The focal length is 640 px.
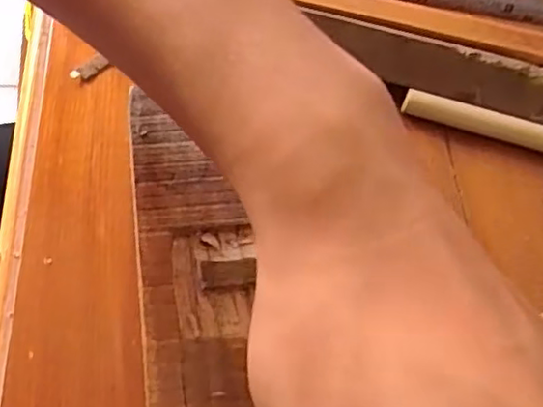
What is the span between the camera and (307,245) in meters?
0.154

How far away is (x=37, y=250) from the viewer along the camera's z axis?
267 mm

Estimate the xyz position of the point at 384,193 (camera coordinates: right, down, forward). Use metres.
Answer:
(0.025, -0.003, 0.157)

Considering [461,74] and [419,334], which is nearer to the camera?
[419,334]

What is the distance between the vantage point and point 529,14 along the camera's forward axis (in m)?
0.357

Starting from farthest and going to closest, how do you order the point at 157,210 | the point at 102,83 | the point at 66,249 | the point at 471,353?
the point at 102,83 > the point at 66,249 > the point at 157,210 > the point at 471,353

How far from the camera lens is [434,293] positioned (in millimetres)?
150

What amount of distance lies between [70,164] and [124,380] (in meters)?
0.100

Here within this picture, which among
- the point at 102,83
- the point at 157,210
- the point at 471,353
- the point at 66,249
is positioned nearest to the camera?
the point at 471,353

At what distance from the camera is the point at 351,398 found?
0.476 feet

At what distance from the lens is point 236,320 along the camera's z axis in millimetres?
232

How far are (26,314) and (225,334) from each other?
0.090 metres

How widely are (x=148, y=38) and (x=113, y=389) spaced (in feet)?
0.490

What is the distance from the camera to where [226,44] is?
0.524 feet

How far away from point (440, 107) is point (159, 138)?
145mm

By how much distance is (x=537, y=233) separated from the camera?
317 millimetres

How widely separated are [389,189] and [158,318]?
0.347ft

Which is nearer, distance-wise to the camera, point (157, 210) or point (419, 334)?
point (419, 334)

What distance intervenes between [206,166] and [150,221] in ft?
0.109

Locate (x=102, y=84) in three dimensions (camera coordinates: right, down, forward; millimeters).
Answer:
(-85, -60, 311)

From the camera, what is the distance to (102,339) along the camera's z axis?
0.259m

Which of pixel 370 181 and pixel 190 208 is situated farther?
pixel 190 208

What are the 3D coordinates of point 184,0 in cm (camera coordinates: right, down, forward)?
(-2.2, -5.2, 16.0)
